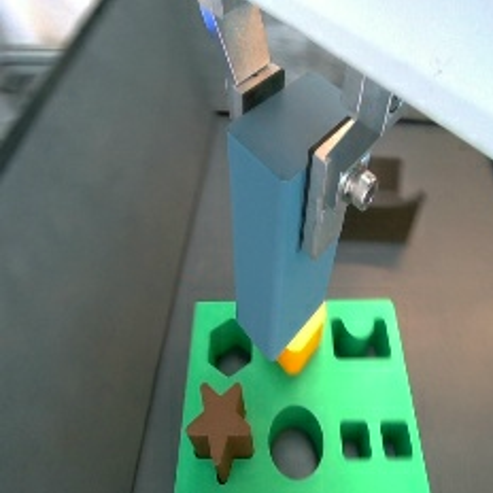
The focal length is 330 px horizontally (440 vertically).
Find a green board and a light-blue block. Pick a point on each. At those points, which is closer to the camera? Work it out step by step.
Green board: at (368, 483), depth ~ 29.9 cm
Light-blue block: at (279, 285), depth ~ 15.4 cm
Comparison: 15.4 < 29.9
Answer: light-blue block
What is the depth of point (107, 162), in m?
0.422
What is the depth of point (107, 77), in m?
0.457
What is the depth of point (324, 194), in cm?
11.9
